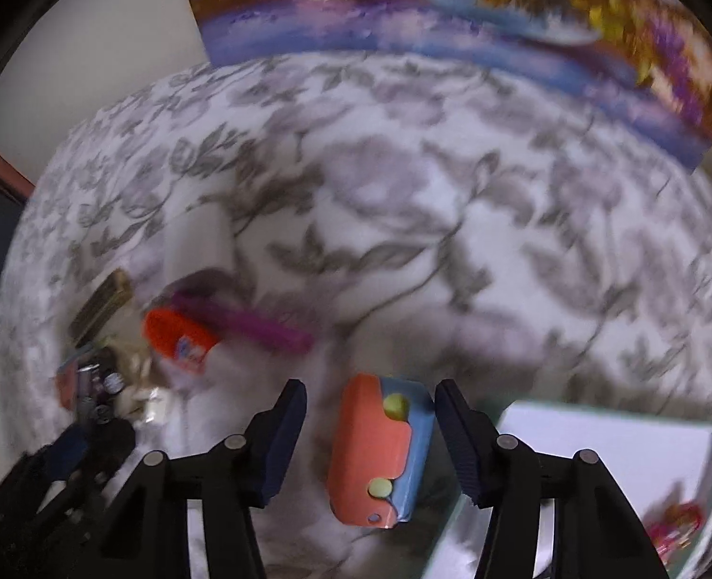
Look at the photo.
The spot at column 350, row 461 appears at a camera distance of 9 centimetres.
The camera is separated from the spot at column 256, row 354 by 14 centimetres.
Out of the spot at column 239, row 458 and the spot at column 592, row 297, the one further from the camera is the spot at column 592, row 297.
The estimated distance from the spot at column 574, row 106 to the spot at column 350, row 461 is 32 centimetres.
The Euclidean distance from the spot at column 536, row 180 to the spot at column 239, row 458 measures 21 centimetres.
